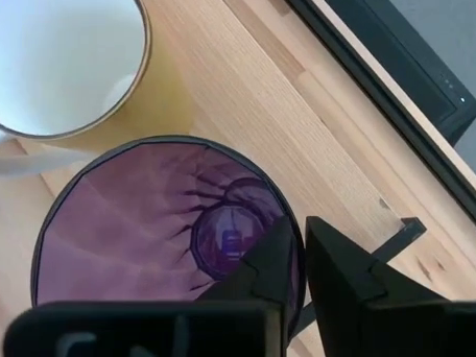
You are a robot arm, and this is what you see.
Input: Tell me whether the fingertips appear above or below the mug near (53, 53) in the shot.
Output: below
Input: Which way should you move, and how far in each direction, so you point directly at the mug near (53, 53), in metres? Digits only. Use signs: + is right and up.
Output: -0.118, +0.052
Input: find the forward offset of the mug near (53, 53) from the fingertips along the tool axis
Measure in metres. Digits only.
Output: 0.080
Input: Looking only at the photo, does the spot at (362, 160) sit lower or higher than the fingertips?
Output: higher
